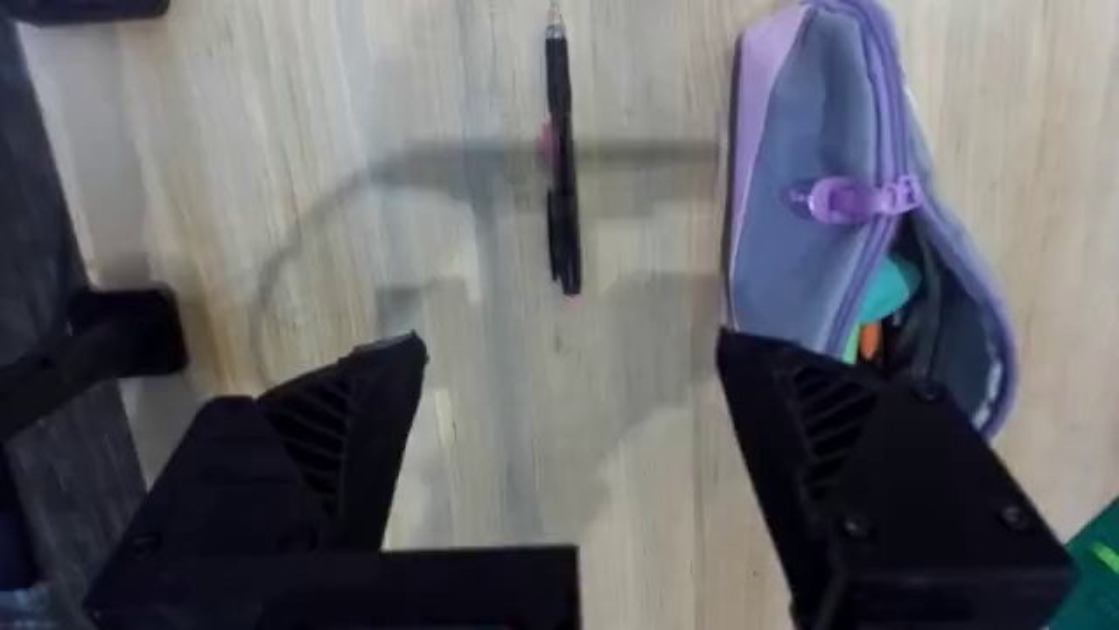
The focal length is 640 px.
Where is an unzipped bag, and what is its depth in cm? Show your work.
Position in the image: (822, 210)
Edges: (728, 286), (941, 200)
Size in the image = sqrt((941 - 728)**2 + (286 - 200)**2) = 230 px
True size ~ 10.5 cm
Depth = focal length * true size / size in the image = 640 * 10.5 / 230 = 29.2 cm
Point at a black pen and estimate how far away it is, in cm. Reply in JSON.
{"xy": [560, 167], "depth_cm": 32.6}
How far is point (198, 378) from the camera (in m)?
0.346
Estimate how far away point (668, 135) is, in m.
0.331
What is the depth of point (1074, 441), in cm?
39.6
